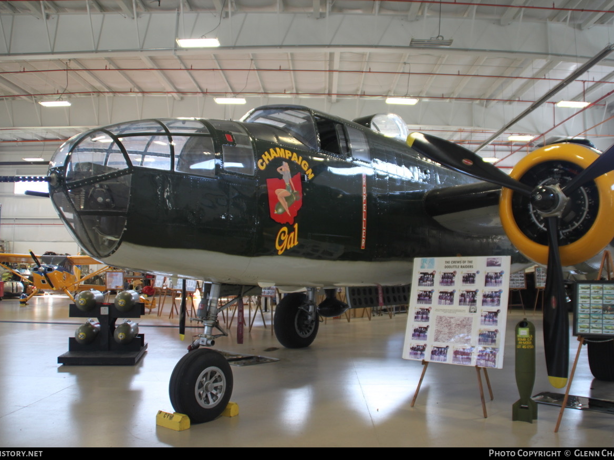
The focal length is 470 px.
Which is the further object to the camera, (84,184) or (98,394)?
(98,394)

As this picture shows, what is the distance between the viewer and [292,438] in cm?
391

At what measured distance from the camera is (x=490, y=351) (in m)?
4.41

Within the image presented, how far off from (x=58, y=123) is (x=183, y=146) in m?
20.5

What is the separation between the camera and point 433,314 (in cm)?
498

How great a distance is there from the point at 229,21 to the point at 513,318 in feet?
41.6

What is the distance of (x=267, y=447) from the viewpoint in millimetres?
3669

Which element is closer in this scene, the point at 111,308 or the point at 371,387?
the point at 371,387

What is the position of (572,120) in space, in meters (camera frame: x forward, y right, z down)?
(21.37, 12.05, -4.97)

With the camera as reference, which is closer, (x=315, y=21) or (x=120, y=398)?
(x=120, y=398)

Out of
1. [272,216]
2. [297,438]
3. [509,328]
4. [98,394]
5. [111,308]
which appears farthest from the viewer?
[509,328]

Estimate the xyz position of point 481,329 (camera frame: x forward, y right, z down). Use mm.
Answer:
(4578, 1695, 967)

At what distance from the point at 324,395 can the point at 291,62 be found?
14.4m

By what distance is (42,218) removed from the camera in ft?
112

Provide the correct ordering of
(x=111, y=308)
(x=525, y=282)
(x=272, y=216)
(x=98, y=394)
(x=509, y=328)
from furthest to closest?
(x=525, y=282), (x=509, y=328), (x=111, y=308), (x=98, y=394), (x=272, y=216)

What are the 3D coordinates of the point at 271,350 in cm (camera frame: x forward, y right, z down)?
(861, -64, 219)

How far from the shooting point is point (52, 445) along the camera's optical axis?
3.74m

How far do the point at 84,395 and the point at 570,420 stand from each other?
5.07 metres

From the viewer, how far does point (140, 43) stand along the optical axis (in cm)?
1355

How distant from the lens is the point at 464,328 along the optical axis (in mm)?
4704

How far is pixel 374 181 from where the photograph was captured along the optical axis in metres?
5.78

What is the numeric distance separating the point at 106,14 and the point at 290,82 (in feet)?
24.2

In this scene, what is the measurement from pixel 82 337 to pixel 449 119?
17302 mm
